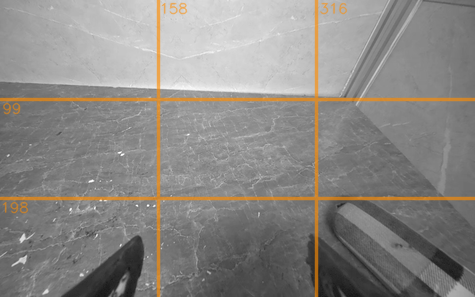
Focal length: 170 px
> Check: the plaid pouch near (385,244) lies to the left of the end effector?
No
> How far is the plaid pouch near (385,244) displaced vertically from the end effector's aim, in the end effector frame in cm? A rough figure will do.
Nudge it 6 cm down.
